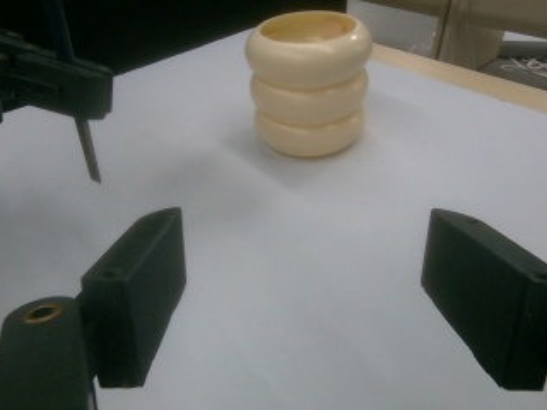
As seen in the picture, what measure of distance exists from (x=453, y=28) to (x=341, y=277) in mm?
1692

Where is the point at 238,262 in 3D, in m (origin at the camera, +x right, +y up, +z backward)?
(-0.024, -0.039, -0.250)

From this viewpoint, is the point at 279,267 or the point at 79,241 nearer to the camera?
the point at 279,267

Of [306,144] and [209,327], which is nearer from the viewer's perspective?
[209,327]

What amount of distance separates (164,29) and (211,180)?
1.177 feet

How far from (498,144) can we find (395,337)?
218 mm

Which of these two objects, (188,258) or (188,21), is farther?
(188,21)

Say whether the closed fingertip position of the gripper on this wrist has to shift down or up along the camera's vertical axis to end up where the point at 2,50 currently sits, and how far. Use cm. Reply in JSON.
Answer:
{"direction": "up", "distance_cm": 8.6}

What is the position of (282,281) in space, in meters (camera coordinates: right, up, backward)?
(0.006, -0.048, -0.237)

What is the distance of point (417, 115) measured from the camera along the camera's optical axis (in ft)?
1.218

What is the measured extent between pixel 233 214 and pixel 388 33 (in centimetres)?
189.4

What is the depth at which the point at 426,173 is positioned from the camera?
30.5 centimetres

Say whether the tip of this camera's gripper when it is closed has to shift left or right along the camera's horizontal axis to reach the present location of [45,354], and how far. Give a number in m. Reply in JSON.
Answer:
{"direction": "left", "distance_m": 0.040}

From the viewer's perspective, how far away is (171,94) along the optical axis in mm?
442

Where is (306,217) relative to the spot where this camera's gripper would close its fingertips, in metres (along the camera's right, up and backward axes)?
(0.017, -0.003, -0.165)

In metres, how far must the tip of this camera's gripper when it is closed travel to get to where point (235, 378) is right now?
0.120

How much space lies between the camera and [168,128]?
1.264 feet

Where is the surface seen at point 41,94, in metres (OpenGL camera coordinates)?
(-0.112, 0.053, -0.177)

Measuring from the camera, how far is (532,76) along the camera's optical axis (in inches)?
71.73

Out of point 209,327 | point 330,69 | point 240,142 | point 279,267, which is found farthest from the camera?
point 240,142

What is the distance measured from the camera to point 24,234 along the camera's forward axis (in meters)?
0.284

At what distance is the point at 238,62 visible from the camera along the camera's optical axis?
0.500 m

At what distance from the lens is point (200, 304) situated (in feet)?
0.748

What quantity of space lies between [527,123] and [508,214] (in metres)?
0.136

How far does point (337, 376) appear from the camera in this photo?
0.191 meters

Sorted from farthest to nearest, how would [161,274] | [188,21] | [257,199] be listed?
[188,21] > [257,199] > [161,274]

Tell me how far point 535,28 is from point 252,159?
5.117ft
